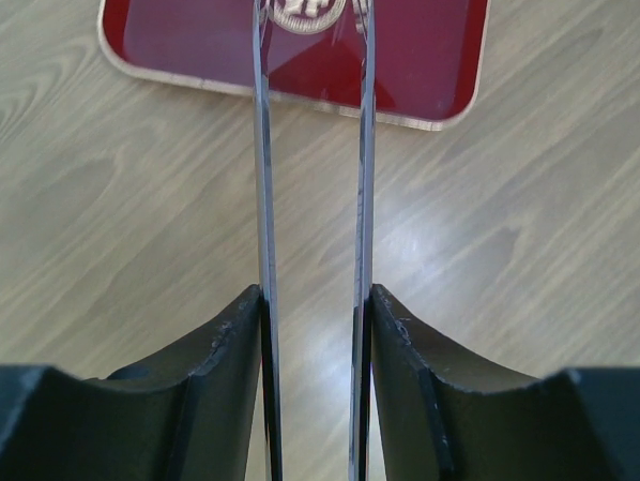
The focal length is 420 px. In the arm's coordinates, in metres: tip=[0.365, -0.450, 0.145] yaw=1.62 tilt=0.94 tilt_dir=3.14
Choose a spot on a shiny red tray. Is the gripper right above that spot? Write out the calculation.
Shiny red tray: at (172, 33)
Spot straight below the gripper: (303, 283)
Offset right in the image ~ -0.082 m
Offset up in the image ~ 0.156 m
Image right, in the arm's axes = (cos(yaw), sin(yaw)) = (cos(1.62), sin(1.62)) = (-0.049, 0.999)
Image up, in the arm's axes = (-sin(yaw), cos(yaw)) = (-0.999, -0.049)
Move = offset right * image right + offset up * image up = -0.082 * (-0.049, 0.999) + 0.156 * (-0.999, -0.049) = (-0.152, -0.090) m
Goal = tip + move = (0.365, -0.450) + (-0.152, -0.090) = (0.213, -0.540) m
Distance to move = sqrt((-0.152)**2 + (-0.090)**2) = 0.177 m
Lined up (within 0.02 m)? 0.177 >= 0.02, so no
